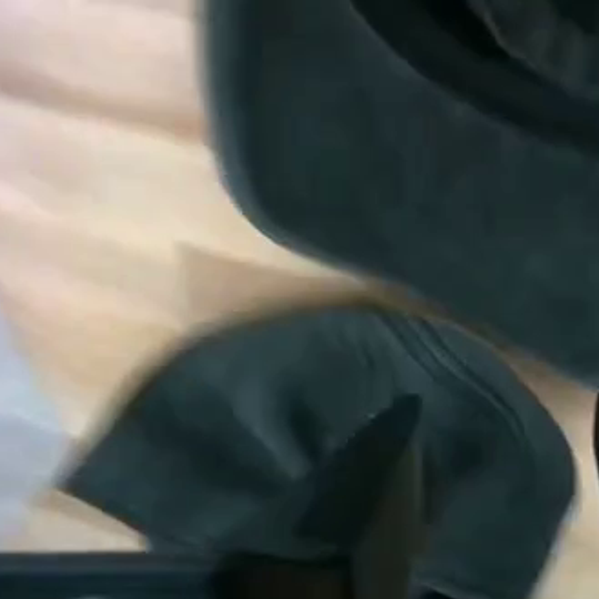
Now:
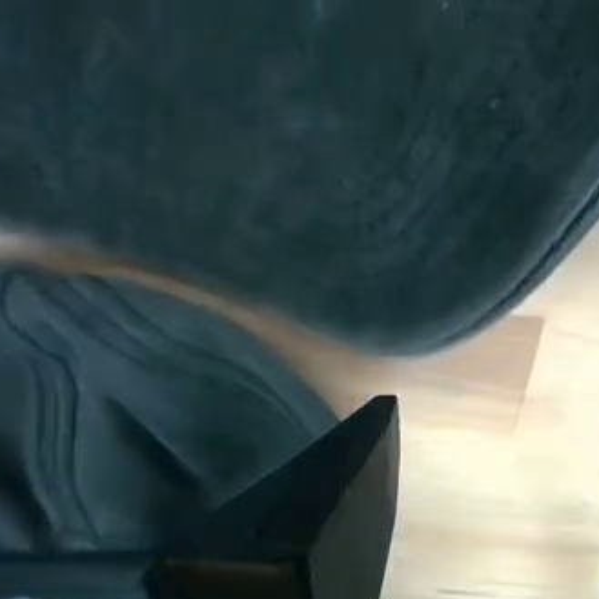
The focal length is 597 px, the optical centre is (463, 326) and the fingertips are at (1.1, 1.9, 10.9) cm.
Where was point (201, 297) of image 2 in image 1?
[487, 344]
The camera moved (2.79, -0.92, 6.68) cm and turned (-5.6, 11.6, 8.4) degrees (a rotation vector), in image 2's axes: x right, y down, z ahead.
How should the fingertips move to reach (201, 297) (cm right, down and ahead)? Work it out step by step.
Match in image 1: (487, 344)
Lens distortion: small
With the camera's turn undone = (487, 344) rotated by (5.6, -11.6, -8.4) degrees = (364, 291)
Disparity in x = 364 − 201 = 163 px
Pixels from centre = 364 − 463 = -99 px
Depth = (focal length × move right − pixels from centre × move ahead) ÷ disparity = (597 × 2.79 − (-99) × 6.68) ÷ 163 = (1665.63 − (-661.32)) ÷ 163 = 2326.95 ÷ 163 = 14.3 cm
Right of the camera = (x − centre x) × depth ÷ focal length = (201 − 463) × 14.3 ÷ 597 = -6.3 cm
Down from the camera = (y − centre y) × depth ÷ focal length = (297 − 326) × 14.3 ÷ 597 = -0.7 cm
Offset = (right, down, depth) − fingertips = (-6.3, -0.7, 14.3) − (1.1, 1.9, 10.9) = (-7.4, -2.6, 3.4) cm
Between the fingers? no
